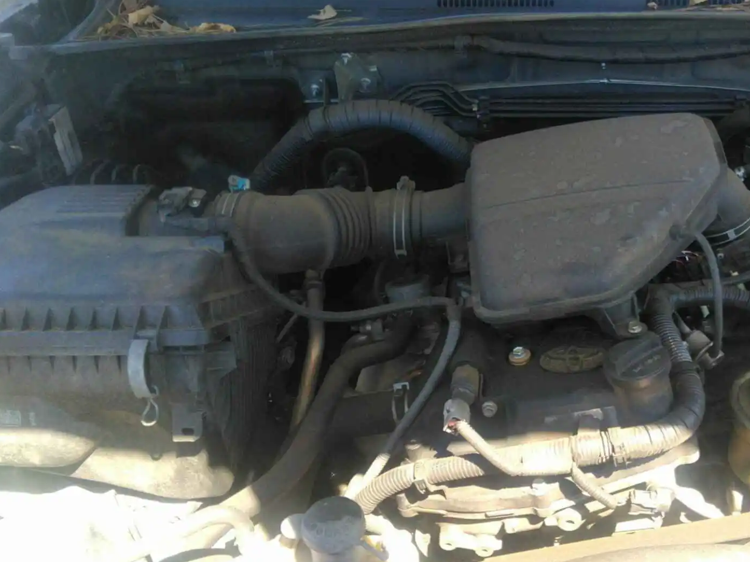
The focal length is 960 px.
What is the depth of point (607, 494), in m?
1.027
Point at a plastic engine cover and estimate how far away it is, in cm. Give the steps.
Position in the image: (587, 212)
Edge pixels: (471, 270), (719, 144)
Size in pixels = sqrt((719 - 471)^2 + (270 - 144)^2) = 278 px
True size: about 30.0 cm
Distance = focal length * true size / size in pixels = 960 * 30.0 / 278 = 103.6 cm
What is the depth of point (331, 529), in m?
0.892
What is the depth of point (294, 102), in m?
1.431
